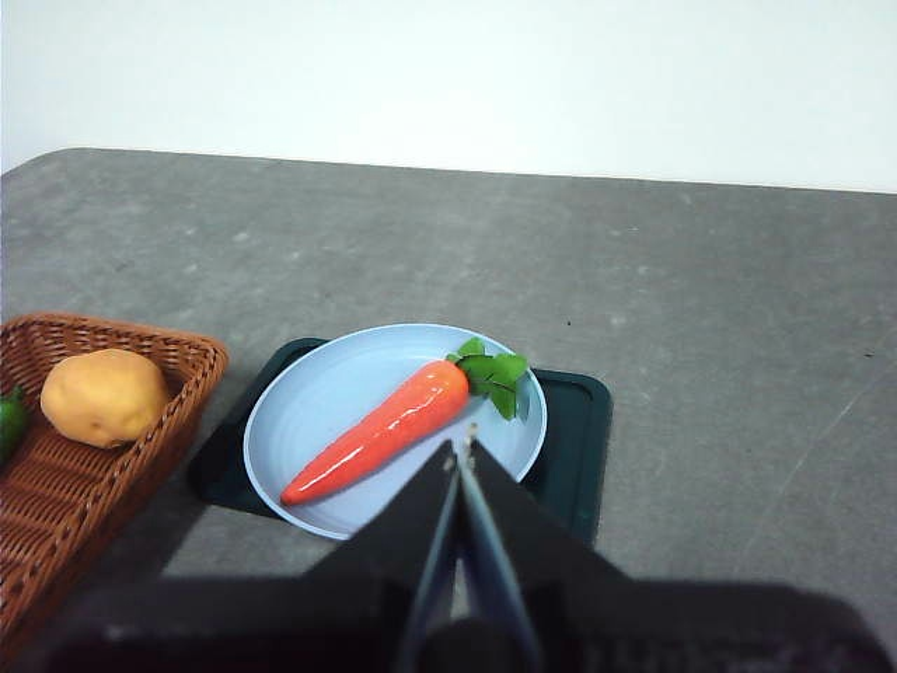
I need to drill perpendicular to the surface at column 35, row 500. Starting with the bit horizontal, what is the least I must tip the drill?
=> 89 degrees.
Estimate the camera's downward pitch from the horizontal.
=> 39 degrees.
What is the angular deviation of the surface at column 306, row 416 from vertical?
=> 76 degrees.
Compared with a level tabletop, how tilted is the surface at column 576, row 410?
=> 2 degrees.
